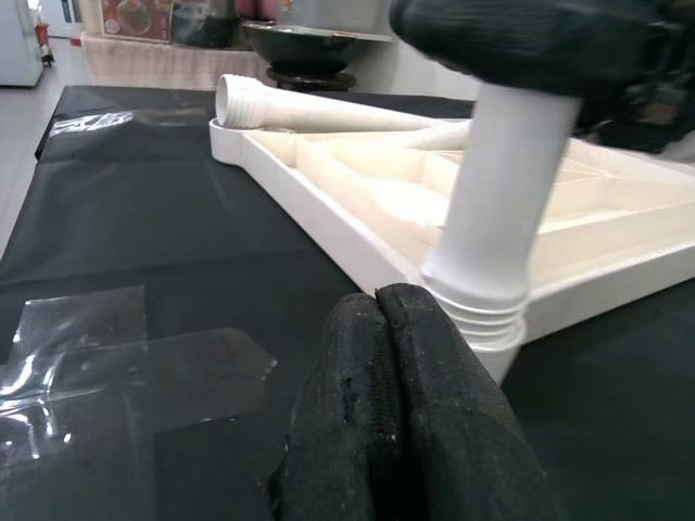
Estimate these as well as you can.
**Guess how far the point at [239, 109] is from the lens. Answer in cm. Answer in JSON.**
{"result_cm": 39}

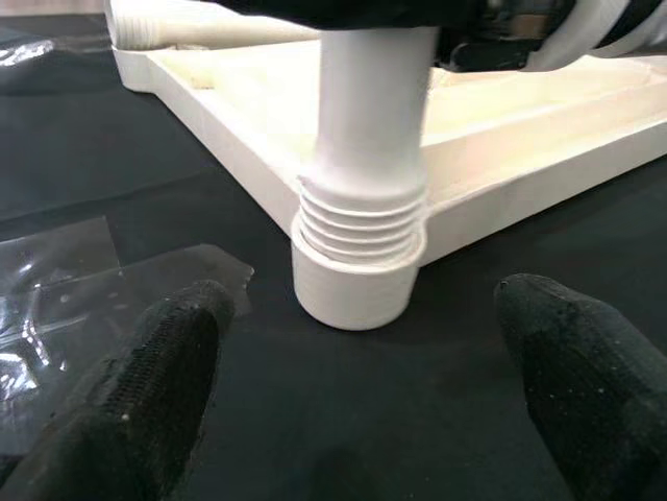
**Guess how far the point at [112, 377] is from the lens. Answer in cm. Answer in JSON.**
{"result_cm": 6}

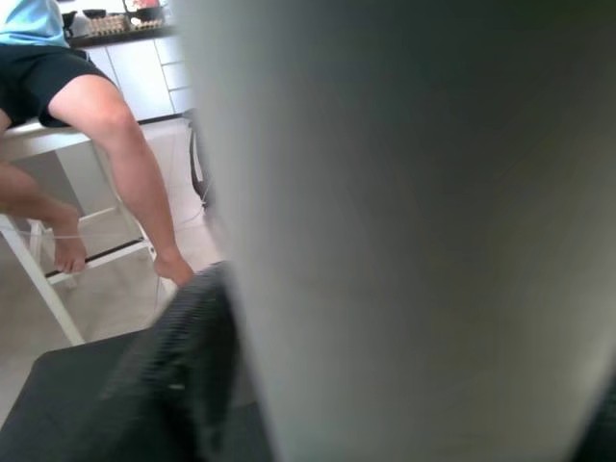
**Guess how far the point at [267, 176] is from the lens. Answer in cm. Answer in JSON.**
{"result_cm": 5}

